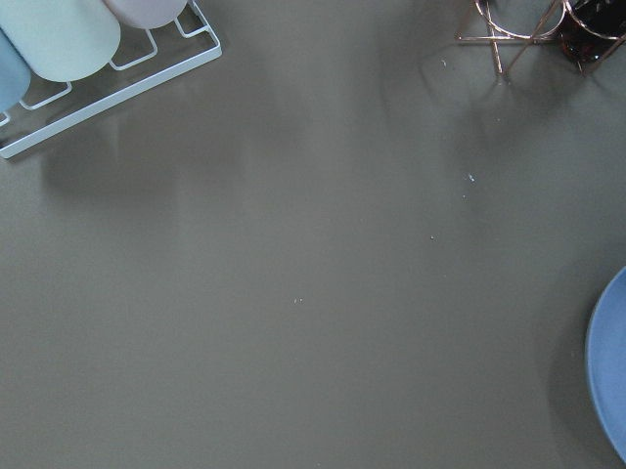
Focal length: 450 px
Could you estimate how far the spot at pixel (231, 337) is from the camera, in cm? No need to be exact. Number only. 38
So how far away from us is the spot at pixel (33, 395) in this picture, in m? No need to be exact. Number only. 0.36
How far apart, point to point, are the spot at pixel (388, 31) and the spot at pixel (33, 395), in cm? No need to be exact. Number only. 47
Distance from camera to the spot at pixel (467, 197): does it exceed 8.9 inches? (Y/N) Y
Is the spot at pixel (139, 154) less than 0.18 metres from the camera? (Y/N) N
